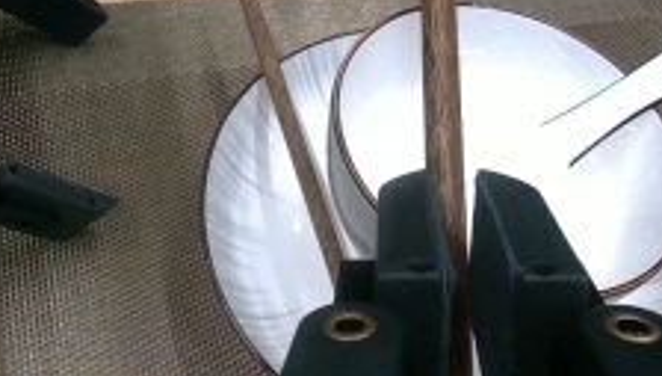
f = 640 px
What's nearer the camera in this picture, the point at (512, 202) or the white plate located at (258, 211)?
point at (512, 202)
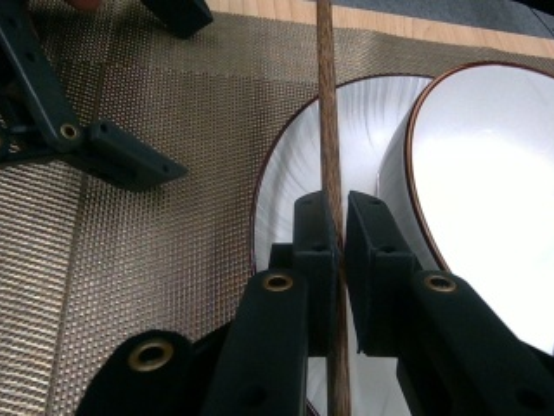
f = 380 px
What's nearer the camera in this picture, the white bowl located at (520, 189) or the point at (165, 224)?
white bowl located at (520, 189)
